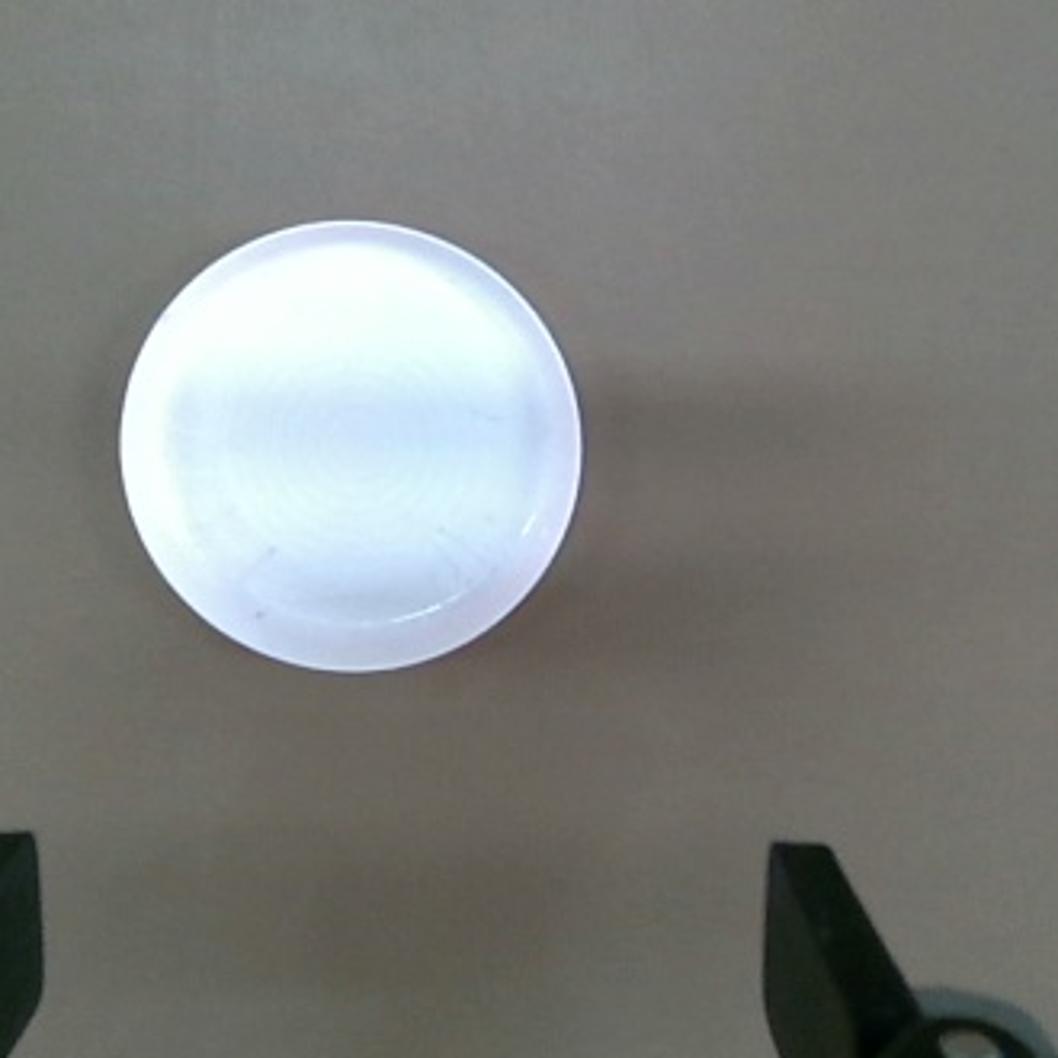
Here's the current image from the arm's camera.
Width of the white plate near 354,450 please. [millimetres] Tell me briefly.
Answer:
Close to 185 mm.
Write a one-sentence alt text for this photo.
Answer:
A shiny white plate rests on a plain greyish-brown surface, with the dark tips of a gripper at the bottom edge.
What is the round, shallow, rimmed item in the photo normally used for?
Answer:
Serving or holding food
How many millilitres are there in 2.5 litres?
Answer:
2,500 millilitres
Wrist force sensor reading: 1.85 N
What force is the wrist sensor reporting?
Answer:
The wrist sensor is reporting a force of 1.85 N.
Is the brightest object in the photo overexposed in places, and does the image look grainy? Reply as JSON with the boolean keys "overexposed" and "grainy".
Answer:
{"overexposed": true, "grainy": true}
